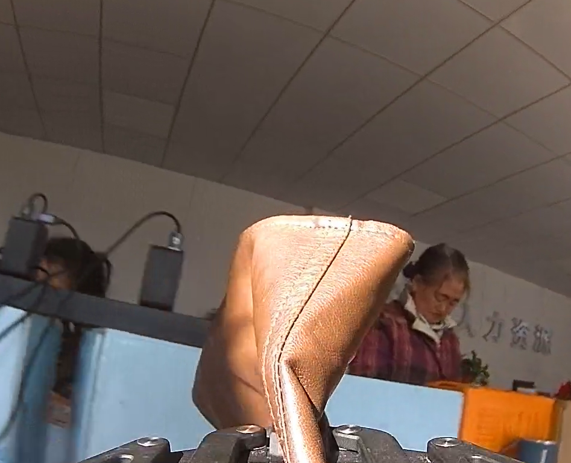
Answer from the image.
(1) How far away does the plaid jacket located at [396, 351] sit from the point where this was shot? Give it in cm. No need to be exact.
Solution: 122 centimeters
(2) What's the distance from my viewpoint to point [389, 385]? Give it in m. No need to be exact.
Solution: 0.50 meters
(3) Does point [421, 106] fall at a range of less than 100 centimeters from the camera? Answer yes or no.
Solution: no
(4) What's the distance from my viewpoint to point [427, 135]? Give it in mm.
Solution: 2892 millimeters
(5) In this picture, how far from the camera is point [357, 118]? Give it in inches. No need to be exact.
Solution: 114 inches
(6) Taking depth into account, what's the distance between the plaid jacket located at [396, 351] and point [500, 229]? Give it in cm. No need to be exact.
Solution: 334 centimeters
